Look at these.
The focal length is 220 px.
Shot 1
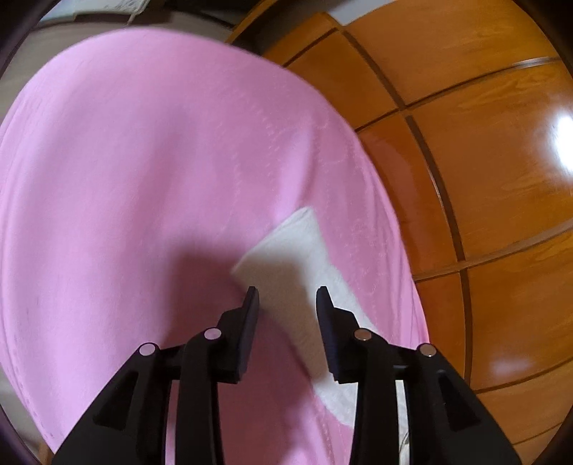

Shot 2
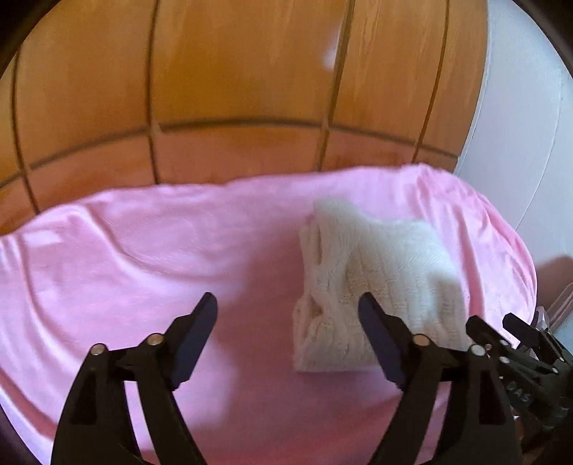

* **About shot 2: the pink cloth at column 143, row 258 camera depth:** 10.3 inches
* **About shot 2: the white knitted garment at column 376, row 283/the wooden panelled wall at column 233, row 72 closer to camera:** The white knitted garment
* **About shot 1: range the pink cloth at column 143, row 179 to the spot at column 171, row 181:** 0.6 inches
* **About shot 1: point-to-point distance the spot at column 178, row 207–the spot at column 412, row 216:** 19.6 inches
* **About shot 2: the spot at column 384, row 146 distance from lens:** 22.4 inches
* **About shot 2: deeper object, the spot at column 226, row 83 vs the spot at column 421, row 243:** The spot at column 226, row 83
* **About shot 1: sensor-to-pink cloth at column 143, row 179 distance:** 3.8 inches
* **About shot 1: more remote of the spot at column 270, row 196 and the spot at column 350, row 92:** The spot at column 350, row 92
